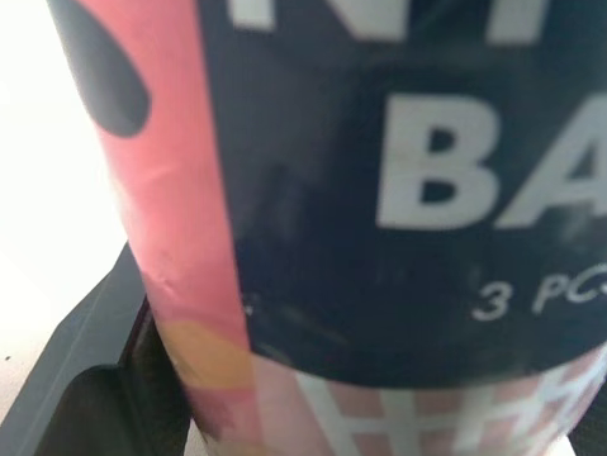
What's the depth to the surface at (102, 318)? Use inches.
The surface at (102, 318) sits about 2.5 in away.

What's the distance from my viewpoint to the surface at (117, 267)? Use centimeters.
Close to 7.0 cm.

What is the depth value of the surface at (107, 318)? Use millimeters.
Somewhere near 64 mm.

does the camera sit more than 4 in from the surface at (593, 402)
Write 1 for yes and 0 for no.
0

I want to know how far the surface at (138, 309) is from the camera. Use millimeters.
Close to 65 mm.

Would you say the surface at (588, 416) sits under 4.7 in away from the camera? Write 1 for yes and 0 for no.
1

